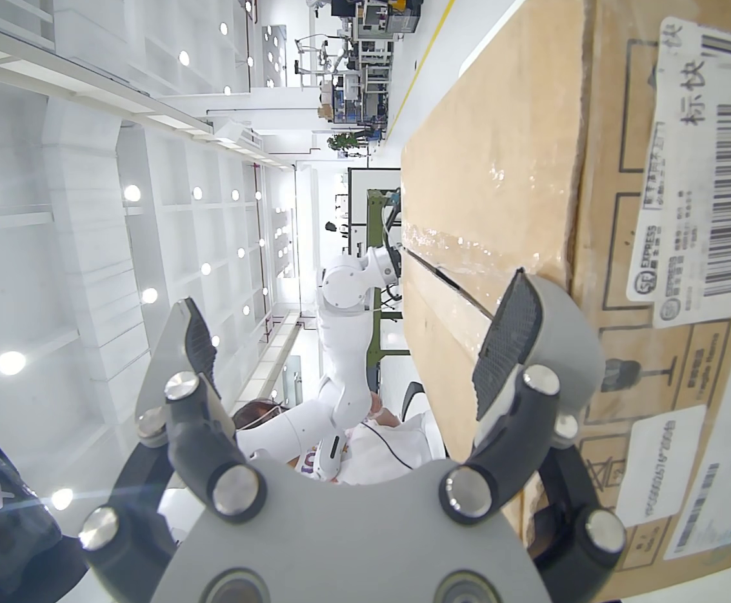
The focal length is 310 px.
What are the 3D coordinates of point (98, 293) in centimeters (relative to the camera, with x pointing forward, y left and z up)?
(398.7, 358.0, 10.5)

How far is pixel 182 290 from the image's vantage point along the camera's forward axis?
5377 mm

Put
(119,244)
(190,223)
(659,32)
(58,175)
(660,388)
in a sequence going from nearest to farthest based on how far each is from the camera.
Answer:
(659,32) → (660,388) → (58,175) → (119,244) → (190,223)

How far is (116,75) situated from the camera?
3.610m

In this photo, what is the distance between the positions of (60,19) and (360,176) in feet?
14.240

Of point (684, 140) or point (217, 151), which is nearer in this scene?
point (684, 140)

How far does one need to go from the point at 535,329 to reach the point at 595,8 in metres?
0.079

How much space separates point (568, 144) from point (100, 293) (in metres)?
5.375

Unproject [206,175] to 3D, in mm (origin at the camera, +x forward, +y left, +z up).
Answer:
(5795, 3148, 2475)

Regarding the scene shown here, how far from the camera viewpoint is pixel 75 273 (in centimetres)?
372.1

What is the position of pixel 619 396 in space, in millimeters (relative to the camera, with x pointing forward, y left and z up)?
(93, -79, -30)

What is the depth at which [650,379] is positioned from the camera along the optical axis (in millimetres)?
91

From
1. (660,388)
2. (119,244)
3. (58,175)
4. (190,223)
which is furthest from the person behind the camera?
(190,223)

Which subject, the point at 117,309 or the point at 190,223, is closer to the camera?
the point at 117,309

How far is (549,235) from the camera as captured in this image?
87 mm

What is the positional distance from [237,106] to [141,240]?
116.05 inches

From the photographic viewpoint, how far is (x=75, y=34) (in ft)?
9.916

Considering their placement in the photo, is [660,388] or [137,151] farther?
[137,151]

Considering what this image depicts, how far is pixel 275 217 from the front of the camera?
7.261m

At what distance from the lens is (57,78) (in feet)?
9.607

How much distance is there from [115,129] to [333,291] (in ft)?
17.680

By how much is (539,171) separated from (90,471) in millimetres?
5721

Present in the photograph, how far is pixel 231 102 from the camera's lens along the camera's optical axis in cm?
526.4
